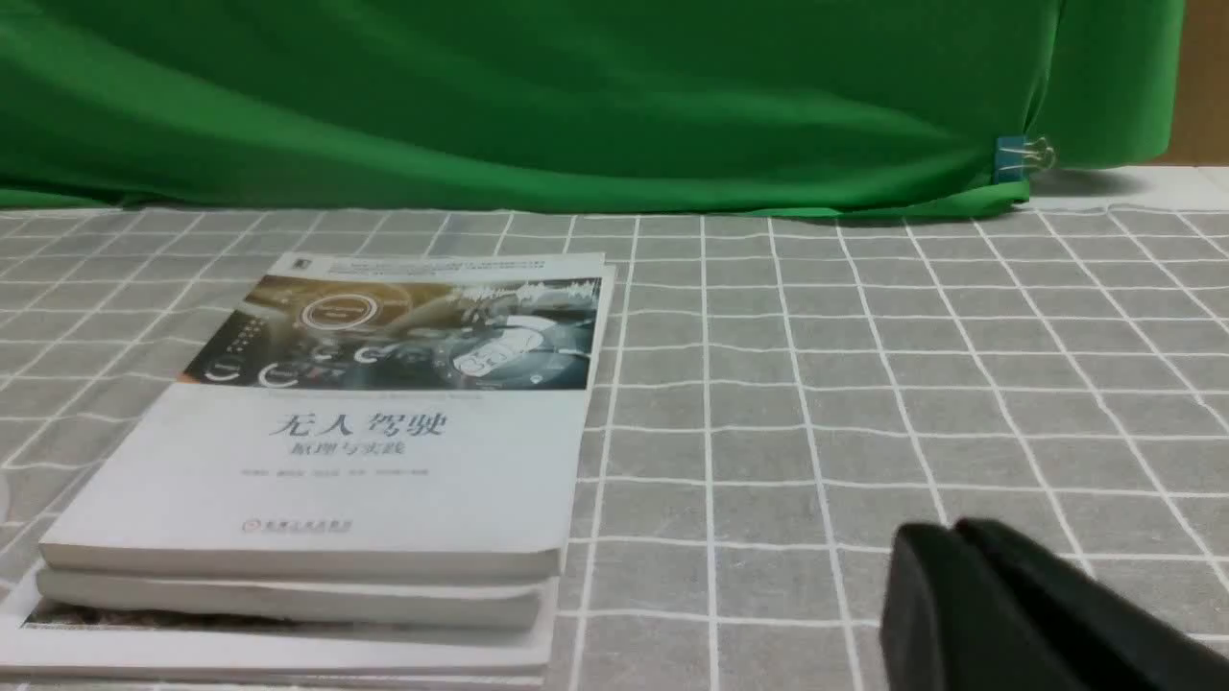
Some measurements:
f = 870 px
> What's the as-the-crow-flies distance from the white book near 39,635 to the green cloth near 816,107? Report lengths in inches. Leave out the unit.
20.7
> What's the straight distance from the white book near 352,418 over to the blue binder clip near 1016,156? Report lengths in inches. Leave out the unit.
19.0
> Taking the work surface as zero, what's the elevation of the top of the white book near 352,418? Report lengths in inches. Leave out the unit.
1.5
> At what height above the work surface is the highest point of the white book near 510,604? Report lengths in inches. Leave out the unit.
0.9
